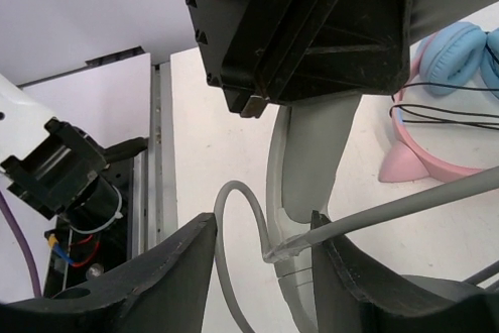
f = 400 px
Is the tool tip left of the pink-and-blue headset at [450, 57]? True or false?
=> True.
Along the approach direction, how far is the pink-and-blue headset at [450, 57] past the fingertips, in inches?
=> 11.6 in.
